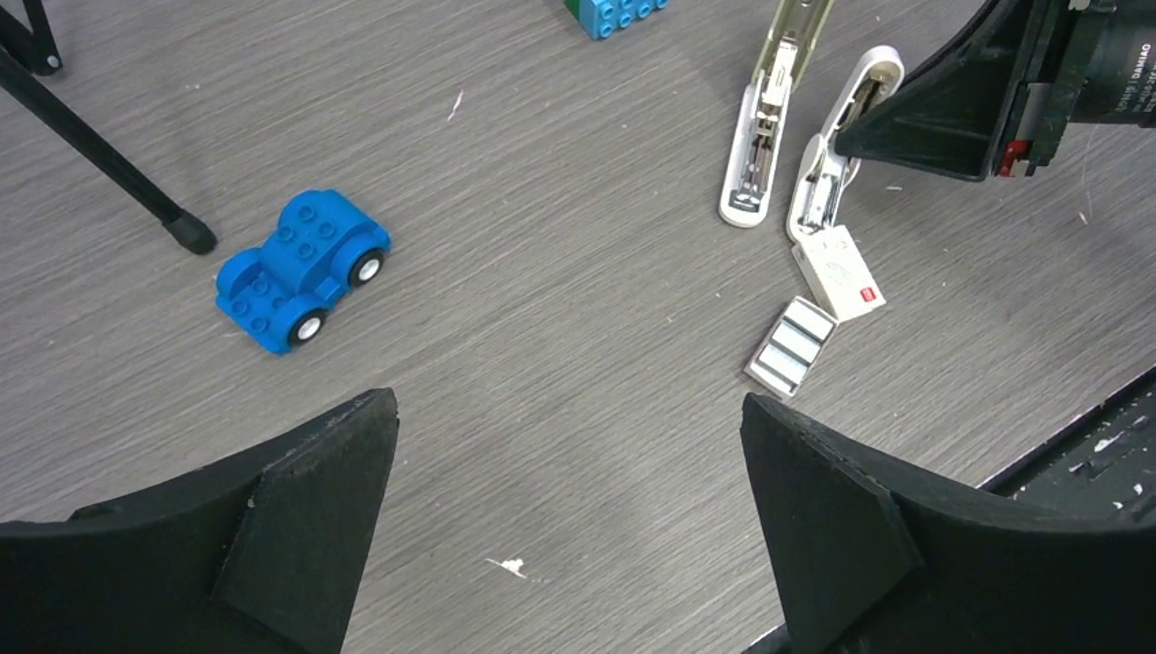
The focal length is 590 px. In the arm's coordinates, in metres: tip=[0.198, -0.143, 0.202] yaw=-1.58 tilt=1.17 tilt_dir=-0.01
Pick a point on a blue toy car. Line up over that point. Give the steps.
Blue toy car: at (286, 279)
Spot straight below the gripper: (565, 460)
Gap right in the picture: about -0.155 m
Gap up in the picture: about 0.095 m
Picture right, in the arm's axes = (cos(yaw), sin(yaw)) = (cos(-1.58), sin(-1.58)) = (-0.009, -1.000)
Picture up, in the arm's axes = (-sin(yaw), cos(yaw)) = (1.000, -0.009)
Move = gap right * picture right + gap up * picture up = -0.155 * (-0.009, -1.000) + 0.095 * (1.000, -0.009) = (0.096, 0.154) m
New position = tip + move = (0.198, -0.143) + (0.096, 0.154) = (0.294, 0.011) m
Distance to move = sqrt(0.096^2 + 0.154^2) = 0.181 m
Already lined up (within 0.02 m)? 0.181 >= 0.02, so no
